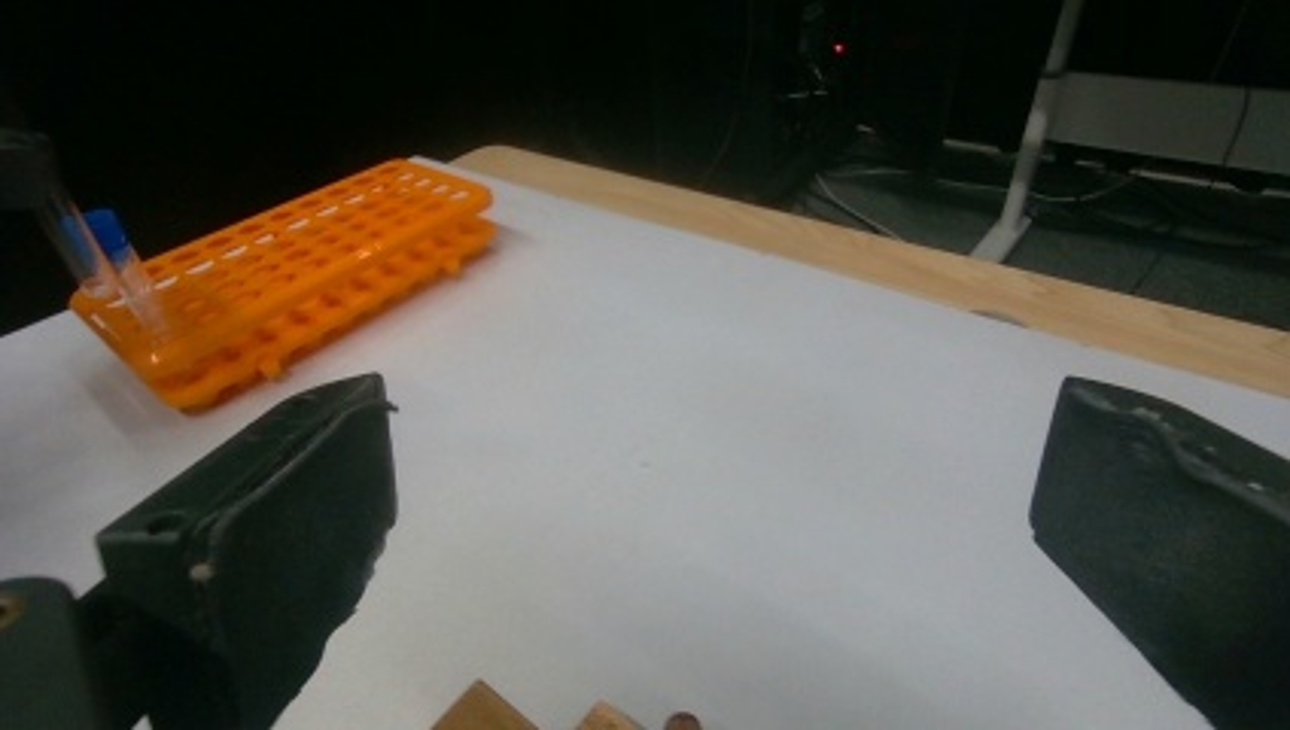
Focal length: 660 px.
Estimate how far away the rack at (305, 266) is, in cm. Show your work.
True size ≈ 23.4 cm
Edges: (122, 358), (491, 198)
Size in pixels = √((491 - 122)² + (358 - 198)²) = 402 px
Depth = focal length · true size / size in pixels = 660 · 23.4 / 402 = 38.4 cm
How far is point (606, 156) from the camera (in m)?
1.725
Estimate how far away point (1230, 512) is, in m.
0.062
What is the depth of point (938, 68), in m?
1.533
